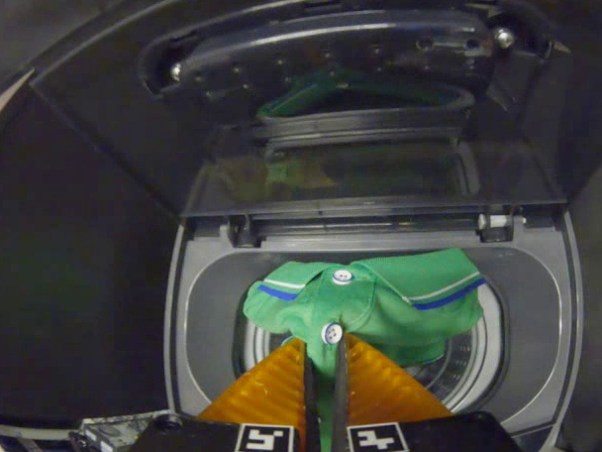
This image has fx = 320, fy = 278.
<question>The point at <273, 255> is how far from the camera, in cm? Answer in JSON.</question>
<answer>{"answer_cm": 27.0}</answer>
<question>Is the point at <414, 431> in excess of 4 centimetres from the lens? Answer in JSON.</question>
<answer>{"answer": true}</answer>
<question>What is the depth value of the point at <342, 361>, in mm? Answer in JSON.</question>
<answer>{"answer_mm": 111}</answer>
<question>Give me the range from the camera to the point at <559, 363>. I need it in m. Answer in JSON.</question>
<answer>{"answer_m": 0.157}</answer>
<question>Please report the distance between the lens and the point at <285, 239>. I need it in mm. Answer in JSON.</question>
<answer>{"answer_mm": 266}</answer>
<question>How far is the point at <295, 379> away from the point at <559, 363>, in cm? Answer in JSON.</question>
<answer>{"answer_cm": 21.2}</answer>
